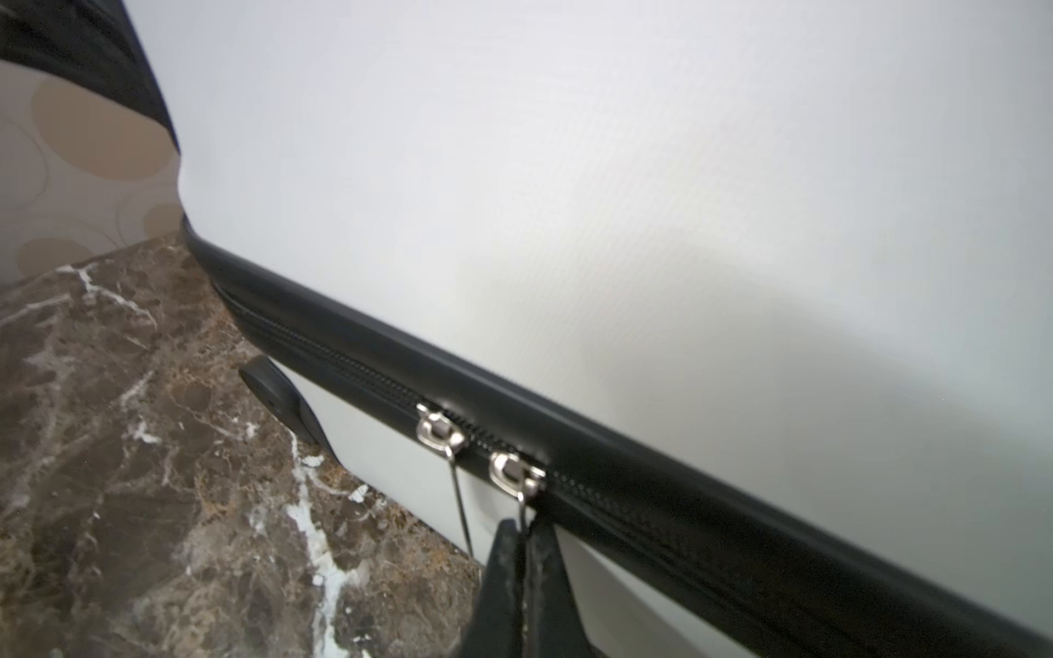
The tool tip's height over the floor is ten centimetres.
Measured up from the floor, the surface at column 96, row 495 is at zero centimetres.
